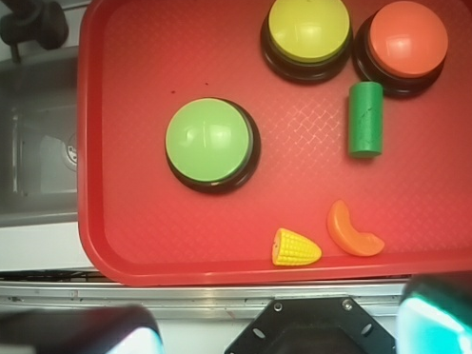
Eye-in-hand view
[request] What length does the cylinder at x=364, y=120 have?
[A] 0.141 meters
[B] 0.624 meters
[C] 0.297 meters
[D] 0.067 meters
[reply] D
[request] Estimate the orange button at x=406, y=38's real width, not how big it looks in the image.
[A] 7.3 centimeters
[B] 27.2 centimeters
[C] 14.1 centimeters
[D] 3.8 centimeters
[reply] A
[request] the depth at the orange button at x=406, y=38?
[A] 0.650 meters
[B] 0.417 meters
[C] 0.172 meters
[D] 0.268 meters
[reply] D
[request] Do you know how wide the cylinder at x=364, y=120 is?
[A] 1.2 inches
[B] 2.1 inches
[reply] A
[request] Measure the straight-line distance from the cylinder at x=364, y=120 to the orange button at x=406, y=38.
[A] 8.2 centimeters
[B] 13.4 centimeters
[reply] A
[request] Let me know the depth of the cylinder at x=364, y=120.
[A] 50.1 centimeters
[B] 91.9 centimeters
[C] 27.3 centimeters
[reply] C
